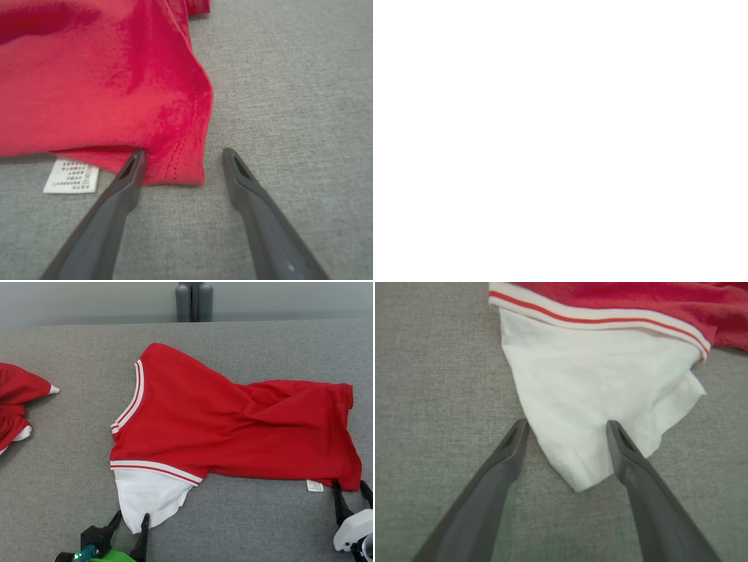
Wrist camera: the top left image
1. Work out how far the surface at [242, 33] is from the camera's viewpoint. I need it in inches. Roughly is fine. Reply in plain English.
Around 6 inches.
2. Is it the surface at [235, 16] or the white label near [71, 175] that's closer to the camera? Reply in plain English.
The nearer one is the white label near [71, 175].
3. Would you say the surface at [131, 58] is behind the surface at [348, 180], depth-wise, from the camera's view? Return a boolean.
true
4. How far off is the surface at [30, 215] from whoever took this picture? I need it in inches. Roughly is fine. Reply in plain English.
Maybe 4 inches.
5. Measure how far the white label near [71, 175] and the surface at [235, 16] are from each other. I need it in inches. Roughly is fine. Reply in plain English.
Approximately 7 inches.
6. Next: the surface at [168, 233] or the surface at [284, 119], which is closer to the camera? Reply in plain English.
I'd say the surface at [168, 233].
